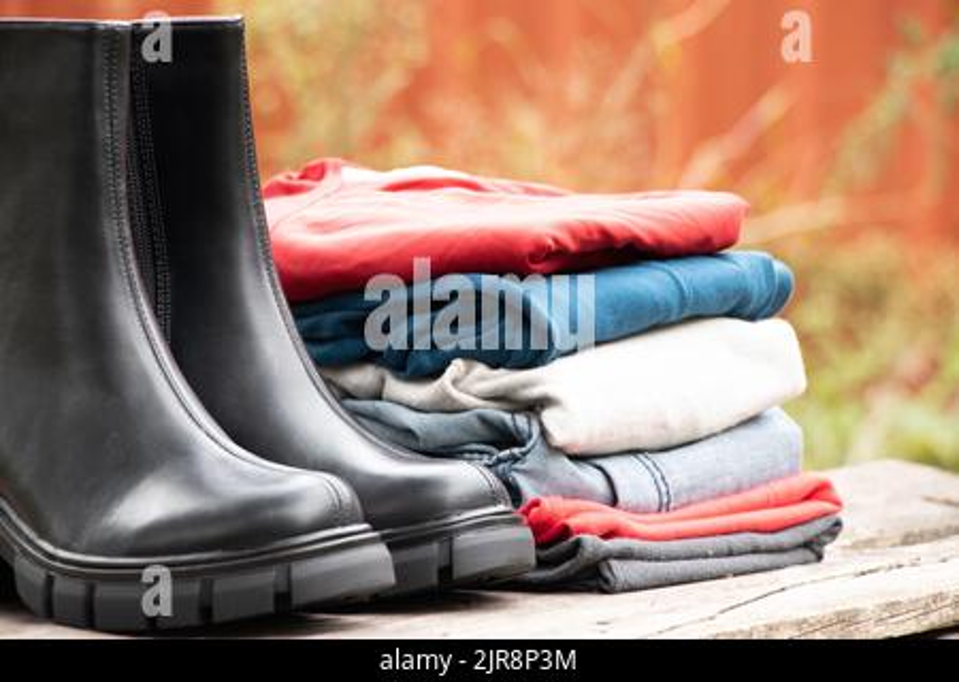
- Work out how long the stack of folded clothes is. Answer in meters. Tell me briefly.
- close to 0.33 m
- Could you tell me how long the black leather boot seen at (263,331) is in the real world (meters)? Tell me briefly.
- I'd say 0.29 m.
